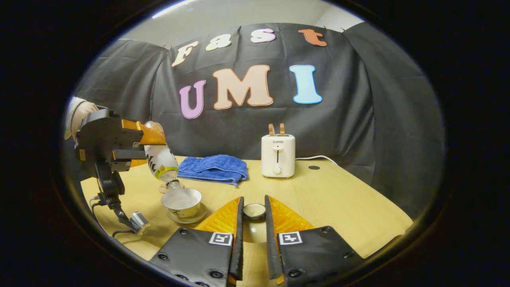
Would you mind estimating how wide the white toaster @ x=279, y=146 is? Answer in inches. 5.1 inches.
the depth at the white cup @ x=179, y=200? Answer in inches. 7.9 inches.
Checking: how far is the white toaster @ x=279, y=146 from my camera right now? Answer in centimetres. 45.3 centimetres.
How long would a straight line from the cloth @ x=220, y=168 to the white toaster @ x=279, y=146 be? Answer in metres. 0.242 metres.
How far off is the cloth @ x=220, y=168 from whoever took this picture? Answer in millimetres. 476 millimetres.
